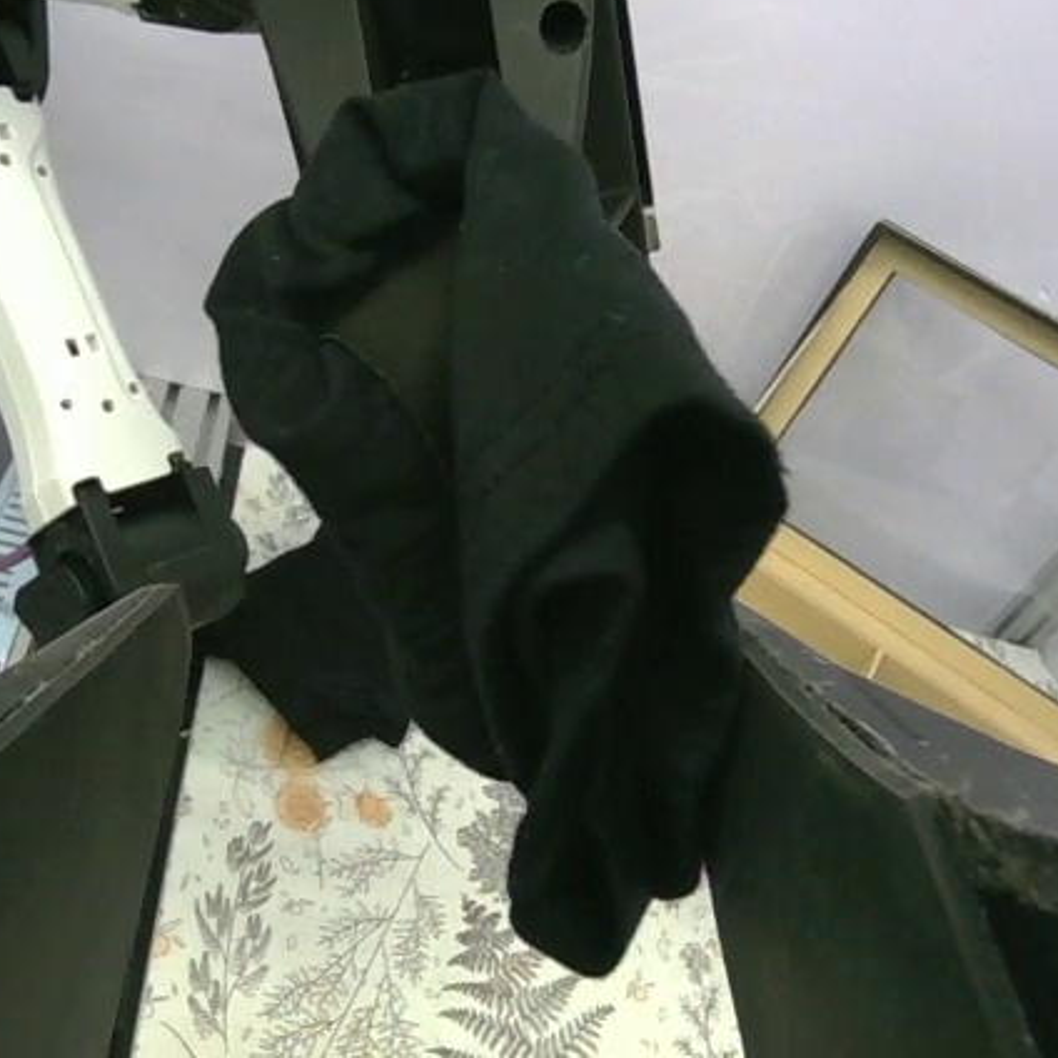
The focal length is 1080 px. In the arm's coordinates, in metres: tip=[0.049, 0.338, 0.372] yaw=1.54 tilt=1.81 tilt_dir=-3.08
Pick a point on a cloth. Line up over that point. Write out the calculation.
Cloth: pixel (540, 482)
Spot straight below the gripper: (423, 604)
Offset right in the image ~ 0.000 m
Offset up in the image ~ -0.022 m (measured parallel to the ground, though from here the point appears above the landing spot)
Image right, in the arm's axes = (cos(yaw), sin(yaw)) = (cos(1.54), sin(1.54)) = (0.031, 1.000)
Image up, in the arm's axes = (-sin(yaw), cos(yaw)) = (-1.000, 0.031)
Move = offset right * image right + offset up * image up = 0.000 * (0.031, 1.000) + (-0.022) * (-1.000, 0.031) = (0.022, -0.001) m
Target = tip + move = (0.049, 0.338) + (0.022, -0.001) = (0.071, 0.337) m
Distance to move = sqrt(0.022**2 + (-0.001)**2) = 0.022 m
Lined up before moving (within 0.02 m)? 0.022 >= 0.02, so no
